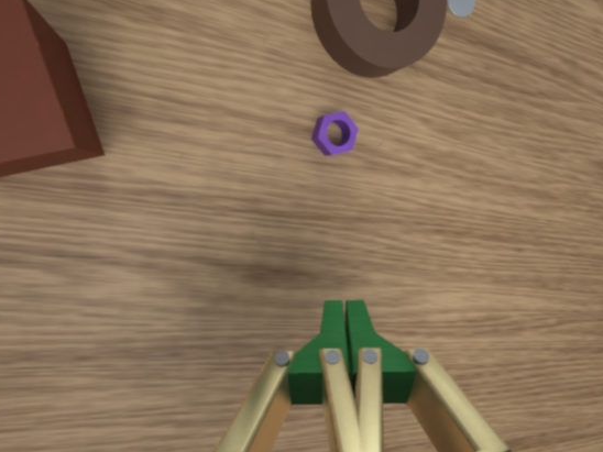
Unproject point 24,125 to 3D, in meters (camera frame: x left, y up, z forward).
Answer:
(0.082, 0.030, 0.108)

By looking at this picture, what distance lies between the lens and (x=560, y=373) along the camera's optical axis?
0.267 meters

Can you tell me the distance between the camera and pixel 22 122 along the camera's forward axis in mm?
107

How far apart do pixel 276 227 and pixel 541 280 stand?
0.194 m

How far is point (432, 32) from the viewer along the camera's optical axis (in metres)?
0.174

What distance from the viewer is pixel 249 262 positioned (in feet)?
0.593

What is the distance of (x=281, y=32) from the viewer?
0.170 m

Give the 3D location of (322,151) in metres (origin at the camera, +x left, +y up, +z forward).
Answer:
(-0.011, 0.038, 0.182)

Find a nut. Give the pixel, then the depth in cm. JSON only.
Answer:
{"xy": [344, 129], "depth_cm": 18.1}

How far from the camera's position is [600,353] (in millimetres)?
278

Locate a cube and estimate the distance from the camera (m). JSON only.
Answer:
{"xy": [14, 91], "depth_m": 0.106}

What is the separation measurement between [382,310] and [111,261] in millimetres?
144

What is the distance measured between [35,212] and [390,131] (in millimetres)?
170

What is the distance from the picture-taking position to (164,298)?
17.1 cm

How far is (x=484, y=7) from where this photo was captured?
0.203 m

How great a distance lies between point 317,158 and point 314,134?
13 millimetres
